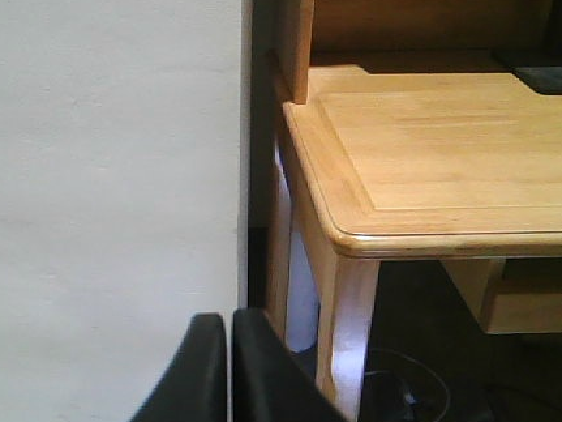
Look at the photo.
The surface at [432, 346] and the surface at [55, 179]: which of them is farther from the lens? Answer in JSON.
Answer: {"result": "surface at [432, 346]"}
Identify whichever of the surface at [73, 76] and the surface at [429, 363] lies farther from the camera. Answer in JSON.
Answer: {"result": "surface at [429, 363]"}
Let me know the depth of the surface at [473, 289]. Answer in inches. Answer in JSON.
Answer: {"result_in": 22.7}
